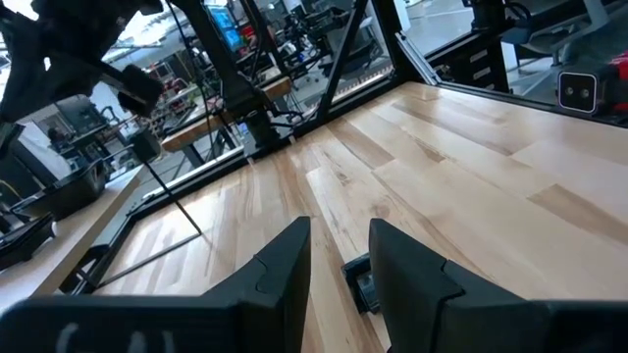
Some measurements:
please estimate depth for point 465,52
About 32.0 in.

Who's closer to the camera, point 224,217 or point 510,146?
Point 510,146.

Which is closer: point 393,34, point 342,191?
Point 342,191.

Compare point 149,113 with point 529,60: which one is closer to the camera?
Point 149,113.

